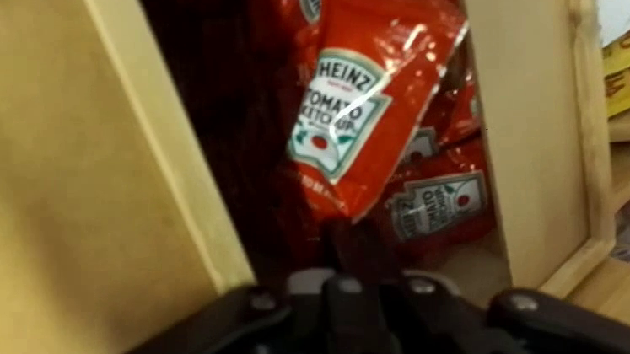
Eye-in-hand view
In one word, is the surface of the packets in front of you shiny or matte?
Shiny
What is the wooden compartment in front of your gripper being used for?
Holding condiment packets
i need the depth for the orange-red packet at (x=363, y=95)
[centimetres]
14.6cm.
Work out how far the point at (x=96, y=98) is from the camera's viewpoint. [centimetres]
9.8cm.
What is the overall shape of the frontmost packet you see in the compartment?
Roughly rectangular
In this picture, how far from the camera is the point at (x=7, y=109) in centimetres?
9.1cm.
